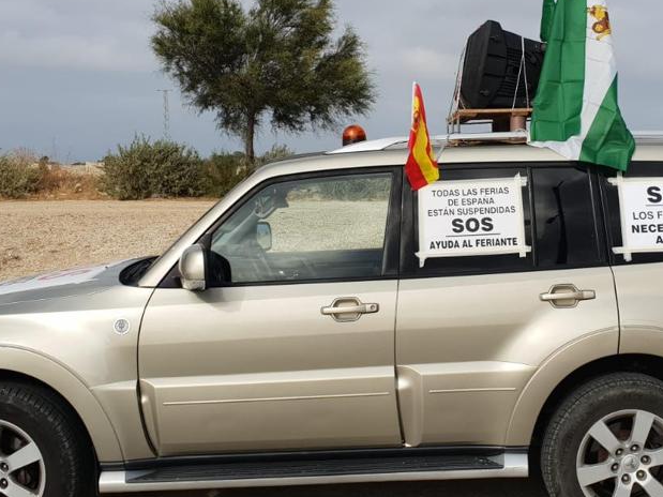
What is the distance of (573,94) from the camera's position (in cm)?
490

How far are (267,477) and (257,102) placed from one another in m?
23.1

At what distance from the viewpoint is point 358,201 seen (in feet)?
16.4

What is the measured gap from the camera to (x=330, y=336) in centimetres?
461

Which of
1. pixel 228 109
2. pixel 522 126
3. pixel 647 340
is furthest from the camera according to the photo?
pixel 228 109

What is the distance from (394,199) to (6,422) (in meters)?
2.06

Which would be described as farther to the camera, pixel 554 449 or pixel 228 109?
pixel 228 109

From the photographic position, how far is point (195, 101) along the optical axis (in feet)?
91.6

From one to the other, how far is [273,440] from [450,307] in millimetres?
1026

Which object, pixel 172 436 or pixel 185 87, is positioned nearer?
pixel 172 436

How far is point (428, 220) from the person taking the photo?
15.6 ft

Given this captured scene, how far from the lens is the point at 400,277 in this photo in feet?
15.4

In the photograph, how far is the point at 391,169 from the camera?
4.87 m

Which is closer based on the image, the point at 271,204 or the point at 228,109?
the point at 271,204

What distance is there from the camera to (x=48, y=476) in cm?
475

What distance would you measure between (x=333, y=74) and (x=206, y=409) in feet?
77.2

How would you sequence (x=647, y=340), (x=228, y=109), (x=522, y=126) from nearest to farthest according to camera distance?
(x=647, y=340)
(x=522, y=126)
(x=228, y=109)

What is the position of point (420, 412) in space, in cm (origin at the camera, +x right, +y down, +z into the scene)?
(41, 76, 462)

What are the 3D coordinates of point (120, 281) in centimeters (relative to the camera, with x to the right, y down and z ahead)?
(-104, 16, 509)

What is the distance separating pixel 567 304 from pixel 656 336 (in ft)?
1.44

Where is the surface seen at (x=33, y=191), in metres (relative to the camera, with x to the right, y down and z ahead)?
(-5.76, -1.13, 20.09)

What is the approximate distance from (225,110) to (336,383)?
23.6 meters

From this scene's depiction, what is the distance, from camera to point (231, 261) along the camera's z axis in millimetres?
4858
